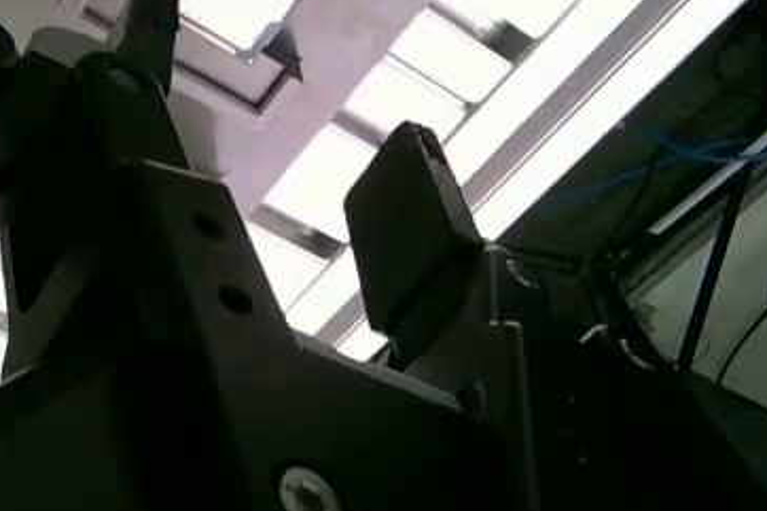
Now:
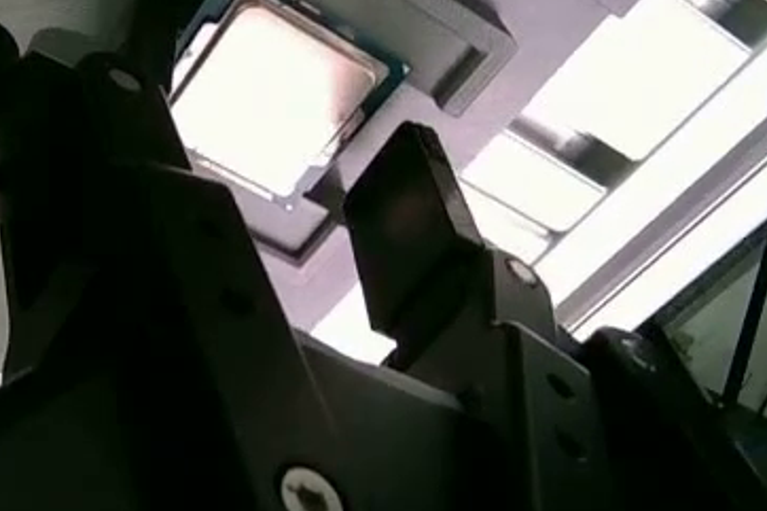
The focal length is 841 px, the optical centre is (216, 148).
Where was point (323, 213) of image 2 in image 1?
[278, 67]
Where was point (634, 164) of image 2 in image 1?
[535, 41]
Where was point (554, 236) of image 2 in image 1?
[469, 107]
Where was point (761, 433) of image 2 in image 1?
[726, 405]
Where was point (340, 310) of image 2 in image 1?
[296, 168]
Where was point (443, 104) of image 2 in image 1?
out of view
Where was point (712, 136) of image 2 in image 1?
[605, 17]
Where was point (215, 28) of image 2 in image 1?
out of view
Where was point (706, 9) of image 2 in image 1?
out of view
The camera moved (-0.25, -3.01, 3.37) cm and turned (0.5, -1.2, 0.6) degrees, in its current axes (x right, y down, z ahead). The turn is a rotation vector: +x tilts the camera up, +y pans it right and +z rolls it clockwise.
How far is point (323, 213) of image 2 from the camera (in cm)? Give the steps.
Match in image 1: (278, 67)
Lens distortion: small
Without the rotation = (278, 67) rotated by (-0.5, 1.2, -0.6) degrees = (295, 74)
Parallax in y = 74 - 213 = -139 px
Pixels from centre = 74 - 148 = -74 px
Depth = (focal length · move down - pixels from centre · move ahead) / parallax = (841 · (-3.01) - (-74) · 3.37) / (-139) = (-2531.41 - (-249.38)) / (-139) = -2282.03 / (-139) = 16.4 cm
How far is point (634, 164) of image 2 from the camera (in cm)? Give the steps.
Match in image 1: (535, 41)
Lens distortion: small
Without the rotation = (535, 41) rotated by (-0.5, 1.2, -0.6) degrees = (554, 44)
Parallax in y = 44 - 164 = -120 px
Pixels from centre = 44 - 148 = -104 px
Depth = (focal length · move down - pixels from centre · move ahead) / parallax = (841 · (-3.01) - (-104) · 3.37) / (-120) = (-2531.41 - (-350.48)) / (-120) = -2180.93 / (-120) = 18.2 cm
